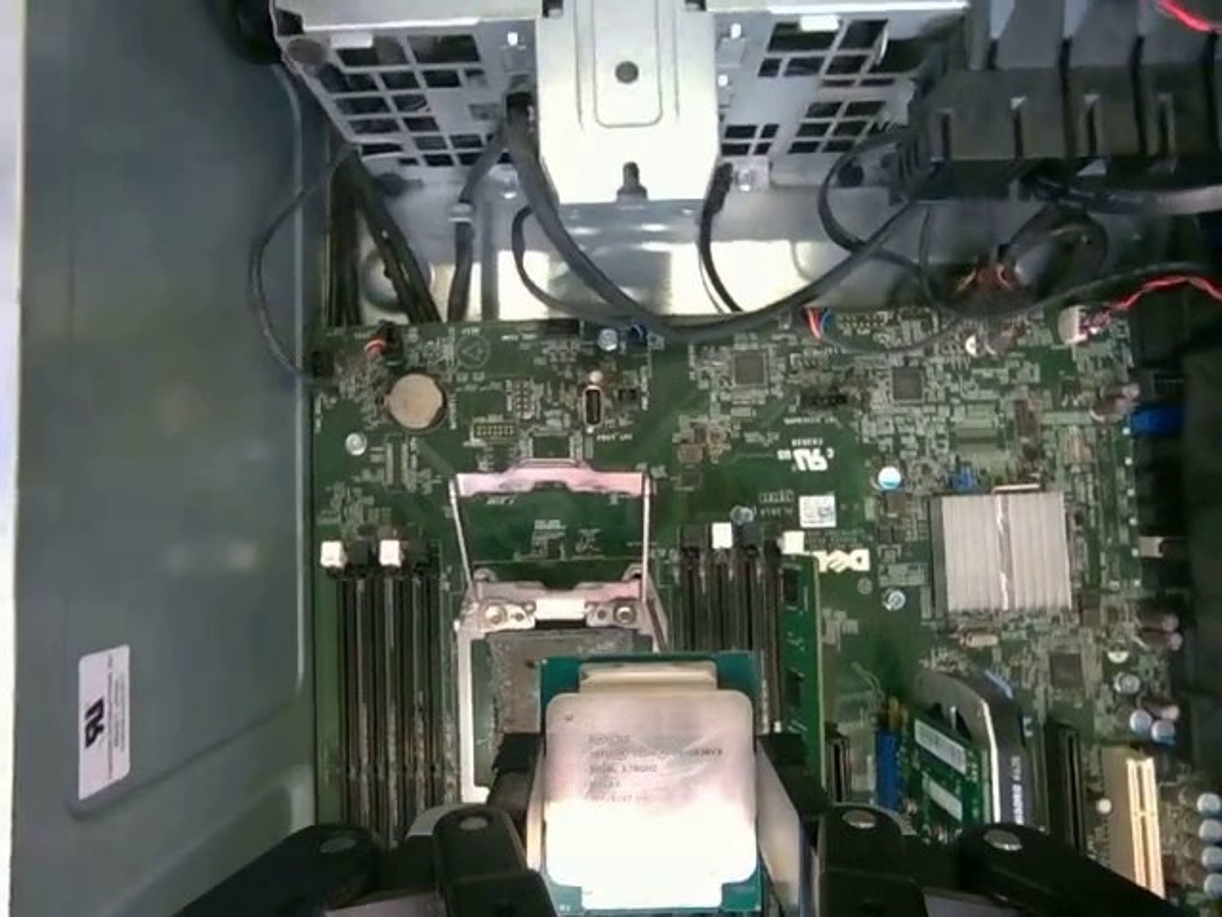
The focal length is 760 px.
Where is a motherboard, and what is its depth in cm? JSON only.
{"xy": [898, 526], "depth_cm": 27.5}
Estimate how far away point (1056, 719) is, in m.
0.270
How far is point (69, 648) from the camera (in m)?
0.156
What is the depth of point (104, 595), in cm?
16.7
